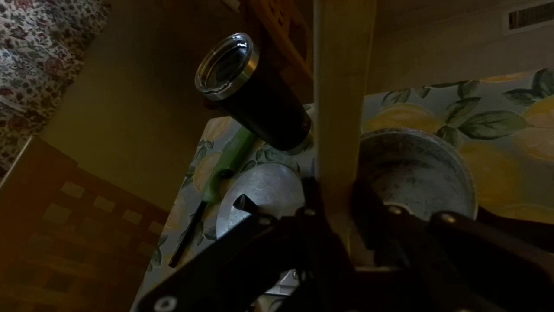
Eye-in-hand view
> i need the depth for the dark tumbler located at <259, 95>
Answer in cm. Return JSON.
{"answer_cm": 39.8}
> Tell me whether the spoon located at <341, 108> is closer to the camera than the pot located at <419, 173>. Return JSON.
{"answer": true}
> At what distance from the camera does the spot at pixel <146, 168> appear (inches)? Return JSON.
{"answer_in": 50.7}
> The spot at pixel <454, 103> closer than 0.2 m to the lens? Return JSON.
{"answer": false}
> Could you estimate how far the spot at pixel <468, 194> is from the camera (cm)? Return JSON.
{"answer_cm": 28.7}
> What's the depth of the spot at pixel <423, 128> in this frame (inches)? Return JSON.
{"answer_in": 15.3}
